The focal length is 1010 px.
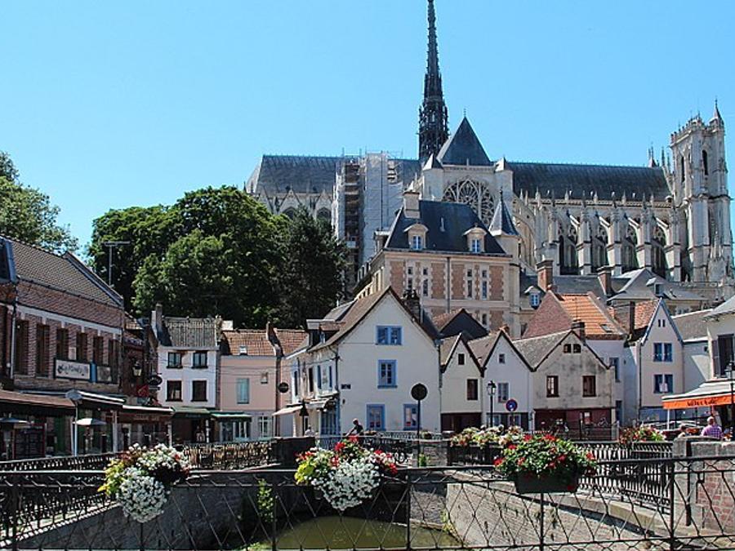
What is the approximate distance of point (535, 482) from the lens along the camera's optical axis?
418 inches

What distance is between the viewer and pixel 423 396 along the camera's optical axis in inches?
1601

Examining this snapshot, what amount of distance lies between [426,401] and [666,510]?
30.1 meters

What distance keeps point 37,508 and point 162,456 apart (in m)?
4.38

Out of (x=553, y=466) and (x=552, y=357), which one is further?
(x=552, y=357)

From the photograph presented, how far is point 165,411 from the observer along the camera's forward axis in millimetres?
34865

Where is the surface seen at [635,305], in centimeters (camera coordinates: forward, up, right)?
(5482, -163, 1450)

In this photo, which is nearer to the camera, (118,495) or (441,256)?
(118,495)

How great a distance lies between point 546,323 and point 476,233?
50.1ft

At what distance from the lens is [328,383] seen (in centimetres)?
4454

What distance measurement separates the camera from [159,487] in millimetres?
10312

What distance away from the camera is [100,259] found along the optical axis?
69.8m

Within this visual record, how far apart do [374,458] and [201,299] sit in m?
53.1

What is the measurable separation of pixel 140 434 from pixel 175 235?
34.7 meters

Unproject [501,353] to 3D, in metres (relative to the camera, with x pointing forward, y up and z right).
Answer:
(46.66, -3.58, 6.19)

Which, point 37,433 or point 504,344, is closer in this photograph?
point 37,433

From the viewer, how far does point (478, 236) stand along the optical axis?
223 ft

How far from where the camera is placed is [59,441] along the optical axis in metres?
30.0

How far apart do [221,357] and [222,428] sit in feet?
12.2

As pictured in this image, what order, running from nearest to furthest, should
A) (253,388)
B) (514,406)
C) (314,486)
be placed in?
(314,486)
(514,406)
(253,388)

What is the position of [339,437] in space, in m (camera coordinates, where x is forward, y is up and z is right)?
(32.18, -5.18, -0.90)

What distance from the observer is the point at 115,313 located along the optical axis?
3624 cm

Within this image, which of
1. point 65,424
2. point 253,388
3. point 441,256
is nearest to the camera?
point 65,424
